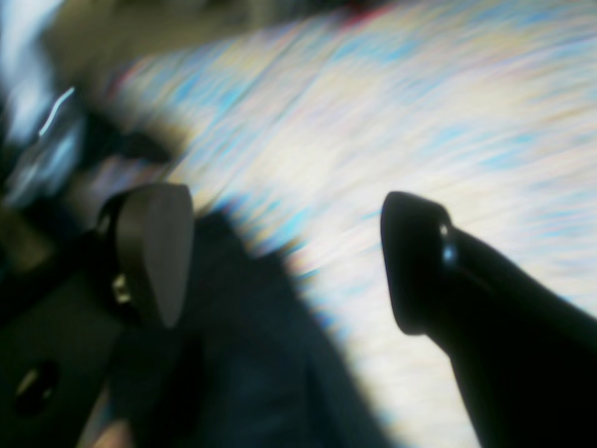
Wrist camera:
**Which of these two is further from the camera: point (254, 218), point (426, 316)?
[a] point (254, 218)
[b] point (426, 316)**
a

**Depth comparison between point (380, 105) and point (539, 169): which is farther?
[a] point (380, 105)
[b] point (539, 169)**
a

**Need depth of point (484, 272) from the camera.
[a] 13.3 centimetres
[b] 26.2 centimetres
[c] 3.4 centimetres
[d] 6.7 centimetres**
d

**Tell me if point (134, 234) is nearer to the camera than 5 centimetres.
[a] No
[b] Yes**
a

